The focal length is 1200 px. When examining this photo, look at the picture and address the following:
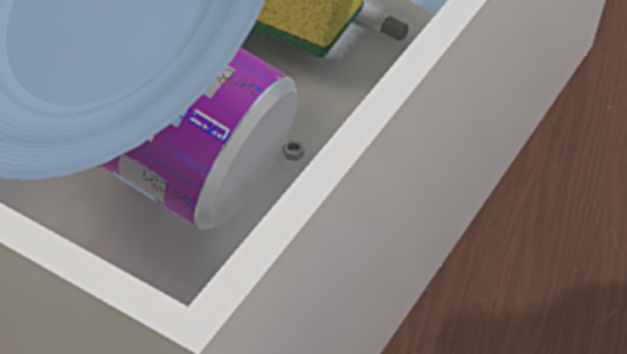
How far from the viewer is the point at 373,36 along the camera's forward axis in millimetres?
671

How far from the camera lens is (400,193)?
1.460ft

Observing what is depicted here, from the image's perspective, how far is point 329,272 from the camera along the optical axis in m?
0.407

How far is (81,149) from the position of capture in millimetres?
419

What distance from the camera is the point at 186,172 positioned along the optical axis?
47.2 centimetres

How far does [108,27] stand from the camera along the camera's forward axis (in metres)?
0.454

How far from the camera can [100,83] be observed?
0.443 meters
